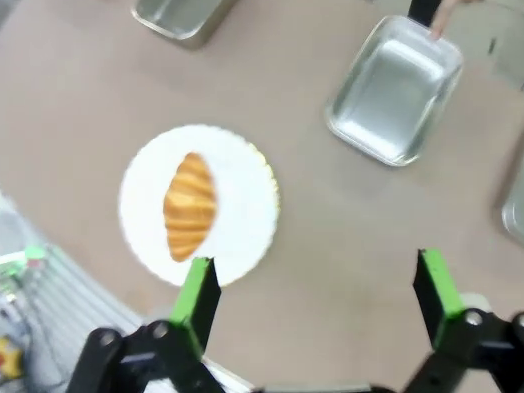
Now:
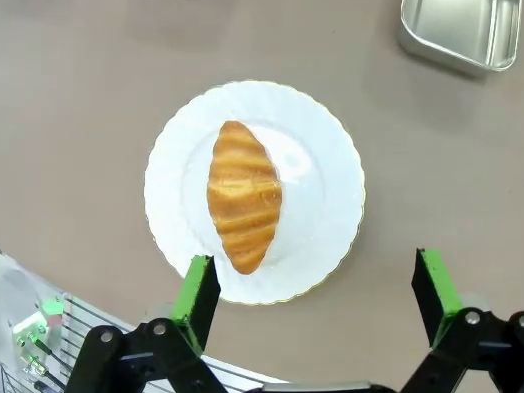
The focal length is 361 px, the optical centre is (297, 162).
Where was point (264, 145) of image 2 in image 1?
[212, 175]
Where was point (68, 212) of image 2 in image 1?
[68, 183]
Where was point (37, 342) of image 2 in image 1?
[13, 276]
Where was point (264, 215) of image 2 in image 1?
[199, 224]
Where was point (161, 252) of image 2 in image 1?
[123, 230]
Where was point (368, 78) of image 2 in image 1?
[302, 145]
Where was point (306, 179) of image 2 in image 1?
[235, 207]
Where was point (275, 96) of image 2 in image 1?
[229, 142]
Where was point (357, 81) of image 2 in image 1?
[293, 145]
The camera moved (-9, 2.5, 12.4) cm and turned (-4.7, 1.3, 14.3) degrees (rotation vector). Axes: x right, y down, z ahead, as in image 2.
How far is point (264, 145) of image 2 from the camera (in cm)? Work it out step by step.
In image 1: (212, 175)
Lens distortion: small
Without the rotation = (212, 175) rotated by (4.7, -1.3, -14.3) degrees = (206, 167)
Parallax in x = 206 - 264 = -58 px
Pixels from centre = 206 - 297 = -91 px
Depth = (focal length · move right - pixels from centre · move ahead) / parallax = (361 · (-9) - (-91) · 12.4) / (-58) = (-3249 - (-1128.4)) / (-58) = -2120.6 / (-58) = 36.6 cm
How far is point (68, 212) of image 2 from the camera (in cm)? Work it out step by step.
In image 1: (68, 183)
Lens distortion: too large to triangulate
Estimated depth ≈ 37.0 cm
